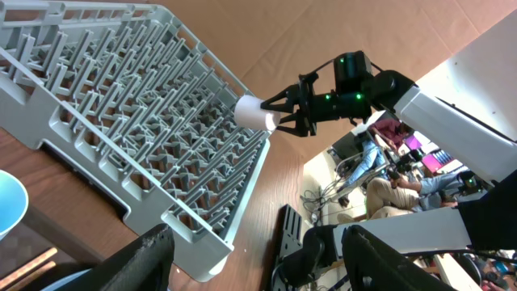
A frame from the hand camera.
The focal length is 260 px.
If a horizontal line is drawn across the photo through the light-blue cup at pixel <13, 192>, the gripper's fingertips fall below it.
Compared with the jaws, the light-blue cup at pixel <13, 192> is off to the left.
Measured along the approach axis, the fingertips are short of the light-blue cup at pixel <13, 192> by 5.2 inches.
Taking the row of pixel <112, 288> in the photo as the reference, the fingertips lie above it.
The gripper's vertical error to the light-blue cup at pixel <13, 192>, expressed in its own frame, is 3.1 inches down.
